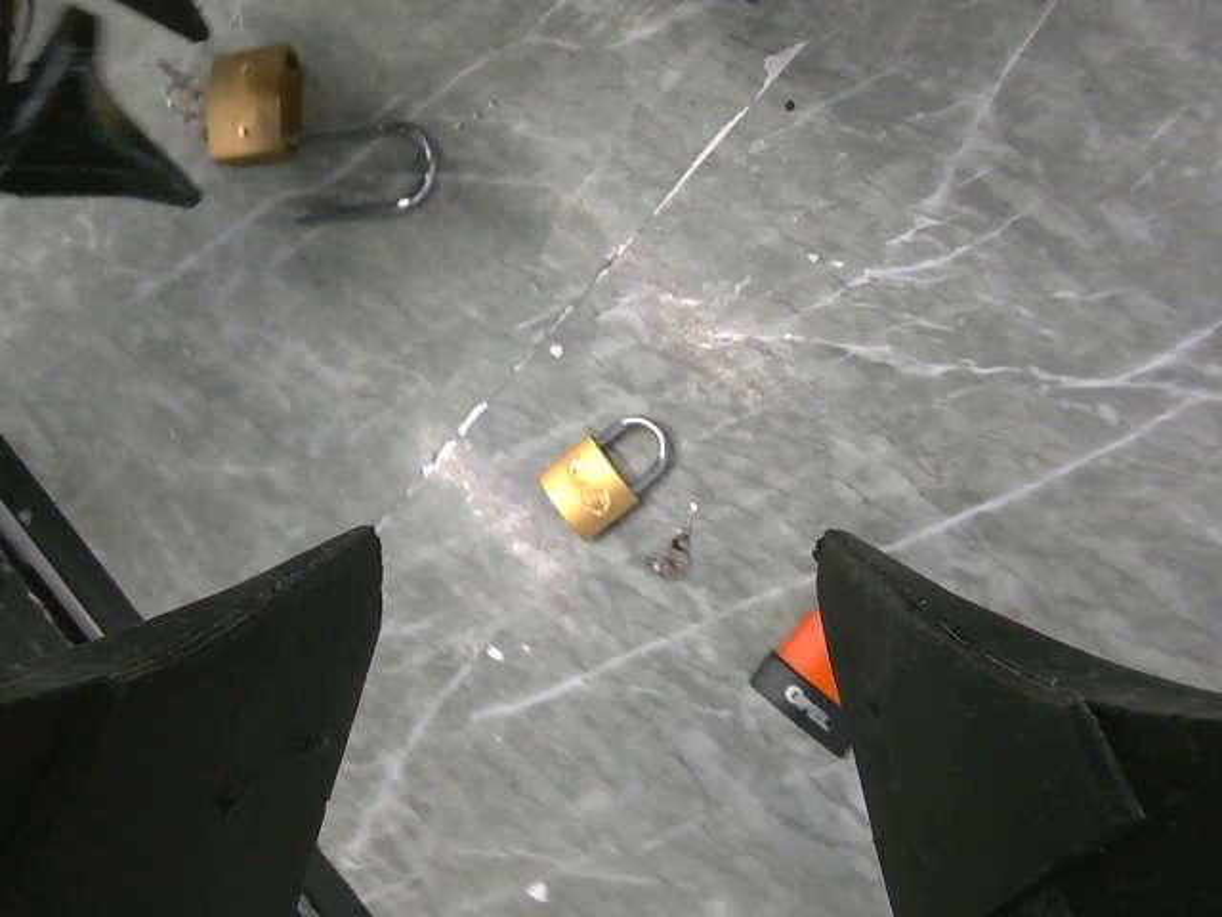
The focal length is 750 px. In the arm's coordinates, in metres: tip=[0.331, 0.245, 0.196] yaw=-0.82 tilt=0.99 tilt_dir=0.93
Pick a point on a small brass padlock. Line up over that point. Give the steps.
Small brass padlock: pixel (596, 480)
Spot straight below the gripper: (725, 537)
Gap right in the image ≈ -0.054 m
Gap up in the image ≈ 0.024 m
Image right, in the arm's axes = (cos(yaw), sin(yaw)) = (cos(-0.82), sin(-0.82)) = (0.682, -0.731)
Image up, in the arm's axes = (-sin(yaw), cos(yaw)) = (0.731, 0.682)
Move = gap right × image right + gap up × image up = -0.054 × (0.682, -0.731) + 0.024 × (0.731, 0.682) = (-0.019, 0.056) m
New position = tip + move = (0.331, 0.245) + (-0.019, 0.056) = (0.312, 0.301) m
Distance to move = √((-0.019)² + 0.056²) = 0.059 m
Lined up before the move (within 0.02 m)? 0.059 ≥ 0.02, so no
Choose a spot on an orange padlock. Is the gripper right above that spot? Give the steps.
Orange padlock: pixel (814, 690)
Spot straight below the gripper: (725, 537)
Gap right in the image ≈ 0.037 m
Gap up in the image ≈ -0.059 m
Image right, in the arm's axes = (cos(yaw), sin(yaw)) = (cos(-0.82), sin(-0.82)) = (0.682, -0.731)
Image up, in the arm's axes = (-sin(yaw), cos(yaw)) = (0.731, 0.682)
Move = gap right × image right + gap up × image up = 0.037 × (0.682, -0.731) + (-0.059) × (0.731, 0.682) = (-0.018, -0.067) m
New position = tip + move = (0.331, 0.245) + (-0.018, -0.067) = (0.313, 0.178) m
Distance to move = √((-0.018)² + (-0.067)²) = 0.069 m
Lined up (within 0.02 m)? 0.069 ≥ 0.02, so no
